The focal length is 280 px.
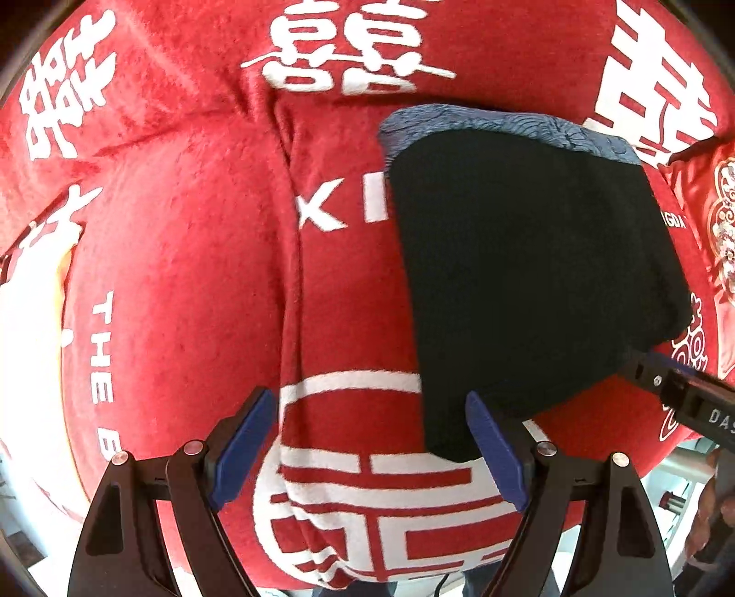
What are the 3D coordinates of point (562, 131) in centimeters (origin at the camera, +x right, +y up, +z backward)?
(14.9, 14.1, -14.8)

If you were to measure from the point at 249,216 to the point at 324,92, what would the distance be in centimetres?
13.6

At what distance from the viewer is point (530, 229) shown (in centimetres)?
13.5

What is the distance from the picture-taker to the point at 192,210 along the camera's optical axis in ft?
0.697

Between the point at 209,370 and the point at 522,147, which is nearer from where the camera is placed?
the point at 522,147

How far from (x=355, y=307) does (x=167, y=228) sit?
19.1 centimetres

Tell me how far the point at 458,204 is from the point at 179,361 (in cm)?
22.3

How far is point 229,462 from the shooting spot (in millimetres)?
68

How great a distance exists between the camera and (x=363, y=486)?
0.180m

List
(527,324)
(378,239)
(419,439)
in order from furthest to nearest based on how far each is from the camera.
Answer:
1. (378,239)
2. (419,439)
3. (527,324)

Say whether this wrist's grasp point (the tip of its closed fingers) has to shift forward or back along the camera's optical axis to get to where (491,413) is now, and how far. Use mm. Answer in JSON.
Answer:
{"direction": "back", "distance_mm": 39}

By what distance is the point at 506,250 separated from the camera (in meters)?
0.134

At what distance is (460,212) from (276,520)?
256 mm

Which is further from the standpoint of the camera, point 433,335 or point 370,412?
point 370,412

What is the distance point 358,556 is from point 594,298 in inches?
10.17

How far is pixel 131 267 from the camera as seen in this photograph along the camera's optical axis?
0.633 ft

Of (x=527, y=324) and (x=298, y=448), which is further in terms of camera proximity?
(x=298, y=448)

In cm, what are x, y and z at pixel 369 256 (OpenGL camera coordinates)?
(-0.1, 4.3, -20.9)

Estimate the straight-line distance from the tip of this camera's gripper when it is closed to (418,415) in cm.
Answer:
6.7

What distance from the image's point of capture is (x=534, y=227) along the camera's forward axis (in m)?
0.135

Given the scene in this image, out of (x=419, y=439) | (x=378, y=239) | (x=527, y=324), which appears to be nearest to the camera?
(x=527, y=324)

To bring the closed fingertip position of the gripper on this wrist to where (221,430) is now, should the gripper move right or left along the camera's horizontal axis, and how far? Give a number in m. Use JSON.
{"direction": "left", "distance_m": 0.049}

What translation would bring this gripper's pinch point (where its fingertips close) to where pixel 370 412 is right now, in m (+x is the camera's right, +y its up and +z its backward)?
(0.000, -0.033, -0.056)

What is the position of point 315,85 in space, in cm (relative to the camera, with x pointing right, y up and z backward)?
(-4.9, 20.4, -19.0)

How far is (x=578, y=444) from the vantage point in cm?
17.3

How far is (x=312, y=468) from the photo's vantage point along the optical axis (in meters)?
0.190

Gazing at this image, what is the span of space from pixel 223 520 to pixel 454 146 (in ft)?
1.054
